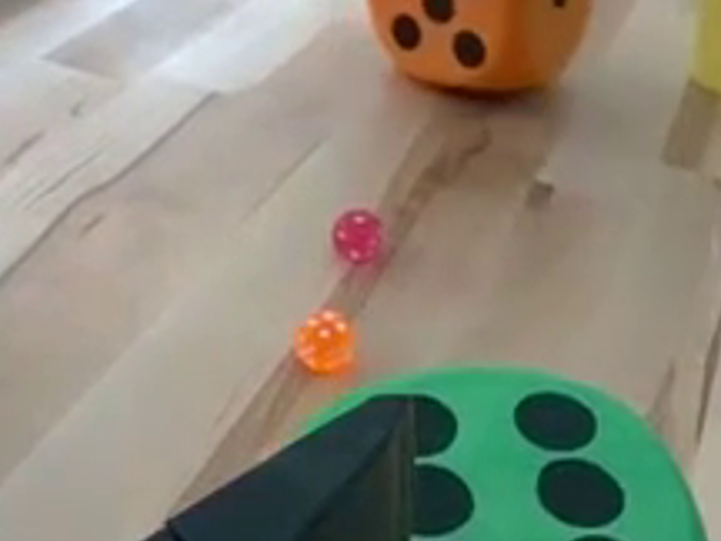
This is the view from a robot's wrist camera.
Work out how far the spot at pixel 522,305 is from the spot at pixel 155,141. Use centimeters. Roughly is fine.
Around 16 centimeters.
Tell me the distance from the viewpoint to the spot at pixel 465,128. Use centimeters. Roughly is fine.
Around 47 centimeters.
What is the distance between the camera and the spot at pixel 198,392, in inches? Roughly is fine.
Around 13 inches.
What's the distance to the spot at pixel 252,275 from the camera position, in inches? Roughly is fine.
Around 15 inches.
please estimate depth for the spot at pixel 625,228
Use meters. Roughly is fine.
Around 0.42 meters.
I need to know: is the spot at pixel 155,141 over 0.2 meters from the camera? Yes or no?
Yes.
